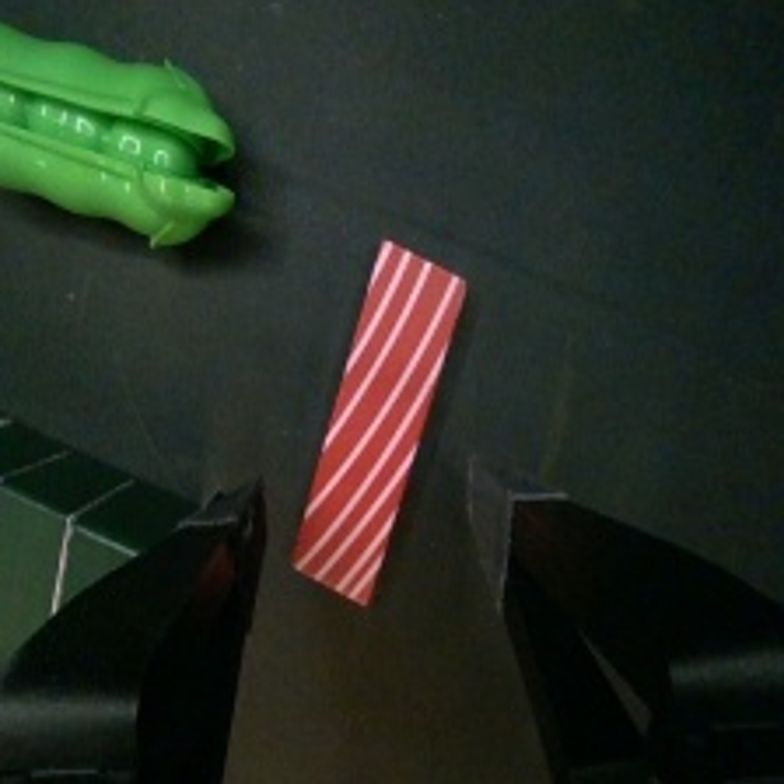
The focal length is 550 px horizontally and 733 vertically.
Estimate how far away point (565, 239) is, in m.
0.141
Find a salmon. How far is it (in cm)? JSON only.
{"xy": [379, 418], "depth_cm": 14.0}
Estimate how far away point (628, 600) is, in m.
0.080
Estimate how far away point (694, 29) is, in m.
0.133
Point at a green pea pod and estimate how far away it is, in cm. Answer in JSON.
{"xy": [89, 131], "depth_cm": 12.9}
